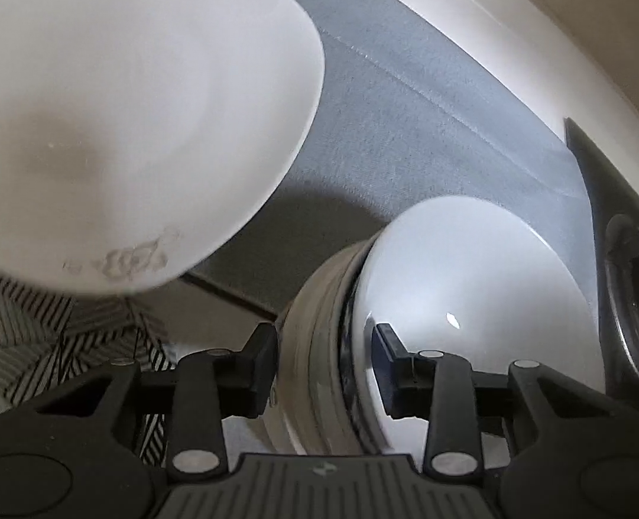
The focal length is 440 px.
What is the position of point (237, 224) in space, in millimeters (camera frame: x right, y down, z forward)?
(-30, -13, 157)

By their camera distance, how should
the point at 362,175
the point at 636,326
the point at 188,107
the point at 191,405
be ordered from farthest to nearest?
the point at 636,326 > the point at 362,175 > the point at 188,107 > the point at 191,405

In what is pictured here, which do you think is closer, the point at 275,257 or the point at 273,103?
the point at 273,103

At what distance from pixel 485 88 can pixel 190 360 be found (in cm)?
35.9

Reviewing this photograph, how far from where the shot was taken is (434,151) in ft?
0.962

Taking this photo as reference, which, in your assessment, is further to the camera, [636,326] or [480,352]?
[636,326]

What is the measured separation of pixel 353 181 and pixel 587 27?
429mm

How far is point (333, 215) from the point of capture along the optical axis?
23.8 centimetres

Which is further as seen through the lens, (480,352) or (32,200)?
(480,352)

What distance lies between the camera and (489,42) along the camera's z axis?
0.412 metres

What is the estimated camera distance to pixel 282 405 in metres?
0.143

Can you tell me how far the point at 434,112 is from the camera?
309 mm

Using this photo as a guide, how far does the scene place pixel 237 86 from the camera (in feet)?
0.653

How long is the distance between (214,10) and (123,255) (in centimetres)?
14.7

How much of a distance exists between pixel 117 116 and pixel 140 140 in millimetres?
17

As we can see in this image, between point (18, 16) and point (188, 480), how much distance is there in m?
0.227

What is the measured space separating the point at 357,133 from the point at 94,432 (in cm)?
23.7

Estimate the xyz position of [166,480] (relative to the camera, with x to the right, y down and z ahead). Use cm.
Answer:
(-2.4, 3.4, 5.9)

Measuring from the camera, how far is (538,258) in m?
0.165

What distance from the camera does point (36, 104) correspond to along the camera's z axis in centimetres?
15.9

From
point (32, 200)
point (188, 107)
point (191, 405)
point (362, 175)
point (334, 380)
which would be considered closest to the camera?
point (191, 405)

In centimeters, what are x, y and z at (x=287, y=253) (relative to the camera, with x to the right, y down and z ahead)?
(-1.6, -0.3, 21.7)

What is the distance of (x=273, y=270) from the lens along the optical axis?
21.1 centimetres
